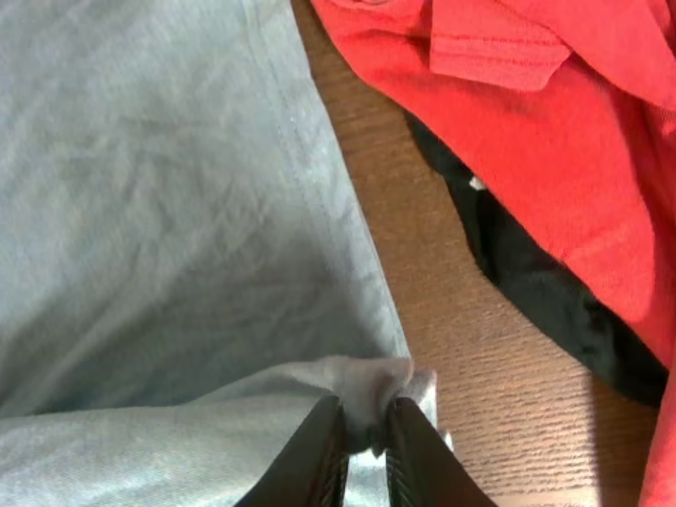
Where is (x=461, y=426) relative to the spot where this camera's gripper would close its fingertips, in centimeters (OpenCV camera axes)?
(4.3, 3.4, 8.3)

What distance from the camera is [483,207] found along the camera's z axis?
16.9 centimetres

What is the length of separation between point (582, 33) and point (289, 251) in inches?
5.07

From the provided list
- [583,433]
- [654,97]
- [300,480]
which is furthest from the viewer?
[583,433]

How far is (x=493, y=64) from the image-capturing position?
0.153 metres

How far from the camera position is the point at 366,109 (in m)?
0.182

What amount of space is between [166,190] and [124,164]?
0.021 m

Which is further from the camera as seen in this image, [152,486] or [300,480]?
[152,486]

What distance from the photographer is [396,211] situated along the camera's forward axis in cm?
18.1

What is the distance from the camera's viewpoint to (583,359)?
16.5 cm

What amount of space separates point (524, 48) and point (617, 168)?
5.2 cm

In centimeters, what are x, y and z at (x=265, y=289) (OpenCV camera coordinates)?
(-2.9, 1.5, 18.7)

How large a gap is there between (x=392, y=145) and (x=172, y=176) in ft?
0.297

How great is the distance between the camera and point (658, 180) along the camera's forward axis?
15.5 centimetres

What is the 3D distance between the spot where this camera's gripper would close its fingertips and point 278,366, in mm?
95

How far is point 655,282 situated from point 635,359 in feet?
0.100

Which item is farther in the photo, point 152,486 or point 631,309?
point 152,486

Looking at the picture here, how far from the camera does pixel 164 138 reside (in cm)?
19.2

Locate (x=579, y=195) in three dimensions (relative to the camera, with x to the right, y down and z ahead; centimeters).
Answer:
(8.3, -2.0, 15.2)

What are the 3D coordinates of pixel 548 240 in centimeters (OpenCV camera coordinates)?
(7.4, -0.5, 15.6)

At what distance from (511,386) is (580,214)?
0.233 feet

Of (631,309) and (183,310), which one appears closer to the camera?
(631,309)

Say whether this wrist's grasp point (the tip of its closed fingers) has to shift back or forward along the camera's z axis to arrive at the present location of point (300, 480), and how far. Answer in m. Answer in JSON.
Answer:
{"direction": "back", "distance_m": 0.035}

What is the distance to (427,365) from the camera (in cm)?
17.9

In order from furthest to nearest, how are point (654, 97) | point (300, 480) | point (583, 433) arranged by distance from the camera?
point (583, 433), point (654, 97), point (300, 480)

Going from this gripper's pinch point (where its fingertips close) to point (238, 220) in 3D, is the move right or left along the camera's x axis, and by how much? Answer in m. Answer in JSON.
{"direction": "left", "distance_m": 0.045}

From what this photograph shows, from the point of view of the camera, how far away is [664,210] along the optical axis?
0.508 feet
